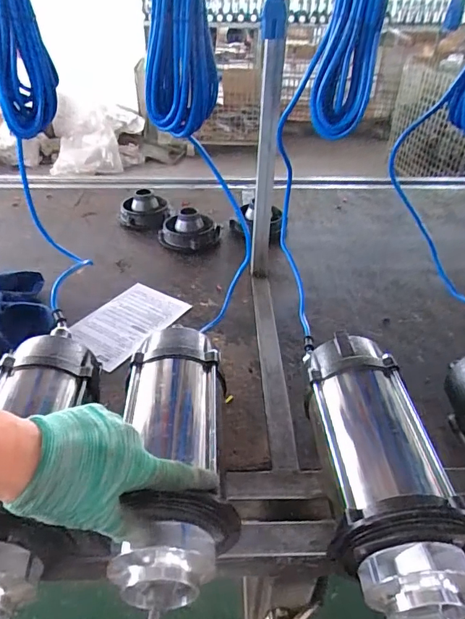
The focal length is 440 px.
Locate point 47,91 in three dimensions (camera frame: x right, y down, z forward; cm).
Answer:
(-25.9, -30.5, 61.2)

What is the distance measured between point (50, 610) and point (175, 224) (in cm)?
104.2

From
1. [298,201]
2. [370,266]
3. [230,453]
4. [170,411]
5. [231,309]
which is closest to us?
[170,411]

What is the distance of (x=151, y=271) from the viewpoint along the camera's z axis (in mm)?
953

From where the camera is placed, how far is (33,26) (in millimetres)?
511

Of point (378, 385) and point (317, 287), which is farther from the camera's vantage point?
point (317, 287)

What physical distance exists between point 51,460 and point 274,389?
0.394 meters

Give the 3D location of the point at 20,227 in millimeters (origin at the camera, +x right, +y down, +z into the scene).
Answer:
(-520, -201, 1072)

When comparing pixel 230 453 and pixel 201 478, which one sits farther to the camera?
pixel 230 453

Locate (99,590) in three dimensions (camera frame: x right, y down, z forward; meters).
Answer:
(-0.352, 0.742, 1.153)

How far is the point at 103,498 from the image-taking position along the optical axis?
32.8 cm

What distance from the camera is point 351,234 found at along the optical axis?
3.553ft

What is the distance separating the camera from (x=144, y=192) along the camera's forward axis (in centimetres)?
112.4

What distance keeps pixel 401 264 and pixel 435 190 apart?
50.6cm

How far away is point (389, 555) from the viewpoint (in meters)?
0.380

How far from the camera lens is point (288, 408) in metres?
0.632

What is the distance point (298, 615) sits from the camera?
54.9cm

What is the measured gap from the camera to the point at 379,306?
2.774 ft

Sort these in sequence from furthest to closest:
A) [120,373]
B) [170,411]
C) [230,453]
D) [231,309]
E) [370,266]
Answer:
[370,266] → [231,309] → [120,373] → [230,453] → [170,411]

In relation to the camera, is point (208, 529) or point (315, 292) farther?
point (315, 292)

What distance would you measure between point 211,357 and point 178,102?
334 millimetres

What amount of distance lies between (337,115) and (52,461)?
1.714 ft

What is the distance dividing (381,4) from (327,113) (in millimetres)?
128
